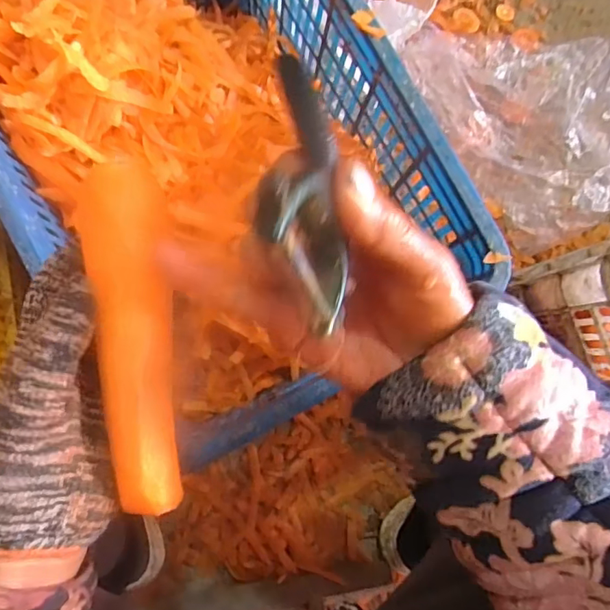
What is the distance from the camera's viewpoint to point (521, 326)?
21.7 cm

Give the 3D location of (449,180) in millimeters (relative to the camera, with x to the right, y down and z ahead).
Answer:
(121, -105, 431)

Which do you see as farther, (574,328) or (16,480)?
(574,328)

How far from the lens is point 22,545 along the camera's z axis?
0.202 meters

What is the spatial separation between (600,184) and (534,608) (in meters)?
0.568

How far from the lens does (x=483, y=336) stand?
0.204 metres

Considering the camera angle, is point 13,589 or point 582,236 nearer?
point 13,589

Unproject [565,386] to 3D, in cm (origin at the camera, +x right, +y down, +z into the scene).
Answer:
(10.8, 3.4, 21.6)

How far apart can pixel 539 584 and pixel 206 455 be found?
243 mm

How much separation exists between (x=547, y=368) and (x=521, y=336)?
16 mm

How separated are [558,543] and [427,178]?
31.9cm

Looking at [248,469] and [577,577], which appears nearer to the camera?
[577,577]

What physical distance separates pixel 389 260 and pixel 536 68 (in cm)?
63.1

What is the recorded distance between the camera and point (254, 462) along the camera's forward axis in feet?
2.166

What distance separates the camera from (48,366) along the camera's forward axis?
7.78 inches

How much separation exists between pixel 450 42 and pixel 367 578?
27.69 inches

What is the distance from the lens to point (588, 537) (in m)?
0.213

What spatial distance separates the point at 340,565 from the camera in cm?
65.2

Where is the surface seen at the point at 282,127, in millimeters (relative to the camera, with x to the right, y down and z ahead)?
(-25, -195, 554)

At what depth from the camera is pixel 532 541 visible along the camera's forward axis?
21.6cm

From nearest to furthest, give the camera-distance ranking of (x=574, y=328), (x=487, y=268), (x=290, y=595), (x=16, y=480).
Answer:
(x=16, y=480), (x=487, y=268), (x=574, y=328), (x=290, y=595)

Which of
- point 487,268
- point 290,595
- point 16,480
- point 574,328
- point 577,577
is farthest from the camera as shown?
point 290,595

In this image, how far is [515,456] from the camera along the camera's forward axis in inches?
8.18
